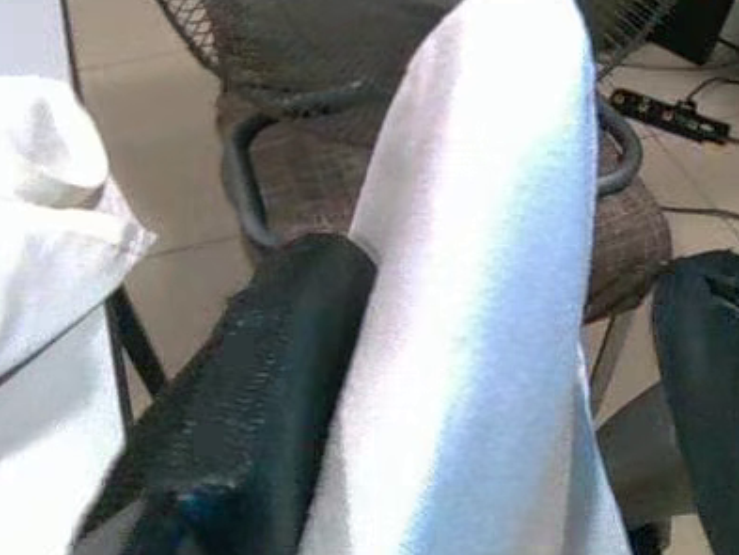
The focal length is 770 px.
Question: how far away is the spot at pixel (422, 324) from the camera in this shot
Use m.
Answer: 0.071 m.

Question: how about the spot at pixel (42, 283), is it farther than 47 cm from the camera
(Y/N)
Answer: N.

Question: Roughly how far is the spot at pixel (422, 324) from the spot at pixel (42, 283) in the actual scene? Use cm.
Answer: 28.2 cm.

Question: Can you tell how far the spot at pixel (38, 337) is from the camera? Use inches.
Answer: 12.6 in.

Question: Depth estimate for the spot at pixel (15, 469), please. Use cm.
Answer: 29.8 cm.

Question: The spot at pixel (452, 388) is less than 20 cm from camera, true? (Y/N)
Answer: Y.

